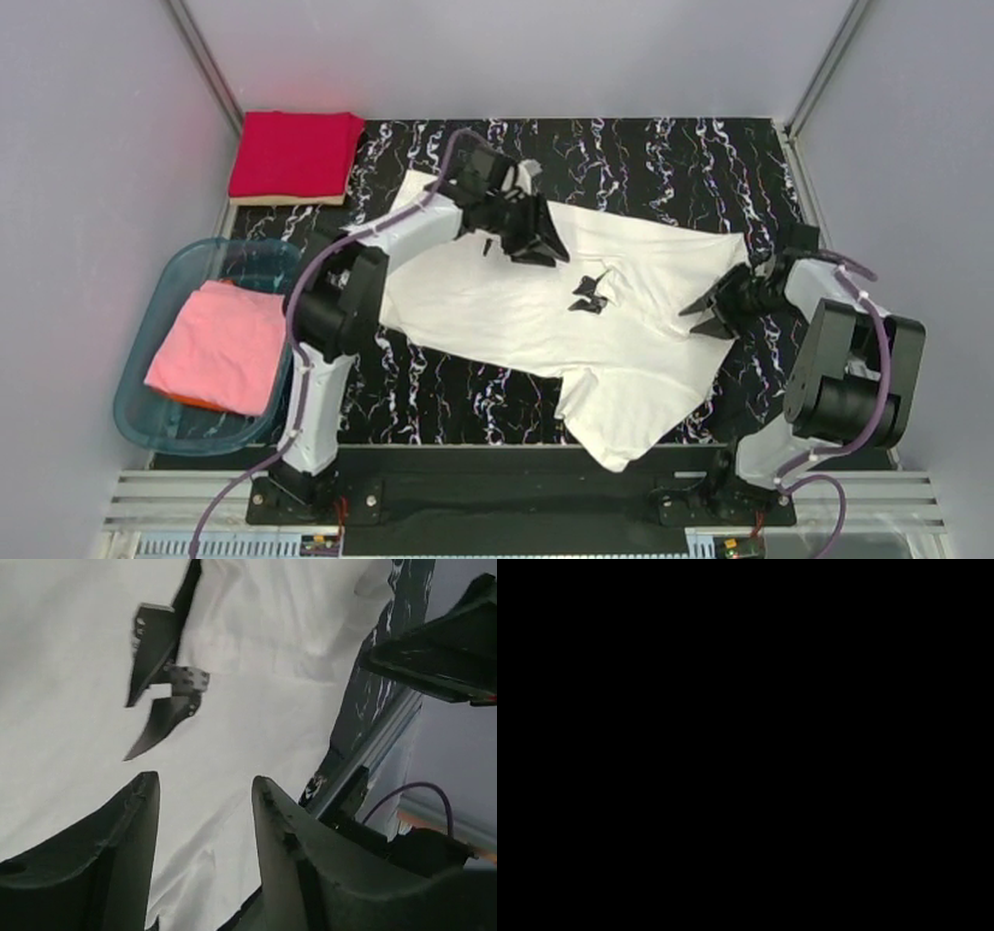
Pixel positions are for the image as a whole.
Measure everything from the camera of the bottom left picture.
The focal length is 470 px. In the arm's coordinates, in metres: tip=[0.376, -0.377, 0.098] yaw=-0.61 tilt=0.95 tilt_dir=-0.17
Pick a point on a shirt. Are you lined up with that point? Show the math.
Shirt: at (6, 671)
Spot straight below the gripper: (52, 708)
Gap right in the image ≈ -0.016 m
Gap up in the image ≈ 0.021 m
Image right, in the arm's axes = (cos(yaw), sin(yaw)) = (cos(-0.61), sin(-0.61)) = (0.820, -0.573)
Image up, in the arm's axes = (-sin(yaw), cos(yaw)) = (0.573, 0.820)
Move = gap right × image right + gap up × image up = -0.016 × (0.820, -0.573) + 0.021 × (0.573, 0.820) = (-0.001, 0.026) m
Goal = tip + move = (0.376, -0.377) + (-0.001, 0.026) = (0.375, -0.351) m
Length of the move = √((-0.001)² + 0.026²) = 0.026 m
Lined up (within 0.02 m)? 0.026 ≥ 0.02, so no
